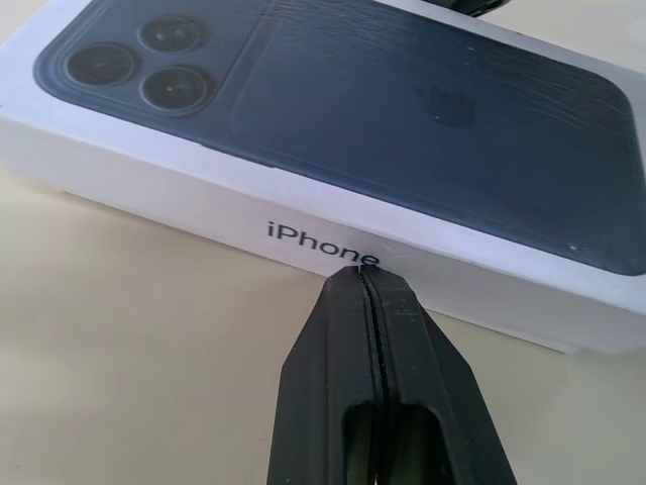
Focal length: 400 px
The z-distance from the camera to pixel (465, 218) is 0.086 m.
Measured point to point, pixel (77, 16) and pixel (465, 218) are 0.107 m apart.
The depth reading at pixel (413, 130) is 0.095 m.
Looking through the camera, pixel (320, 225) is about 0.085 m away.
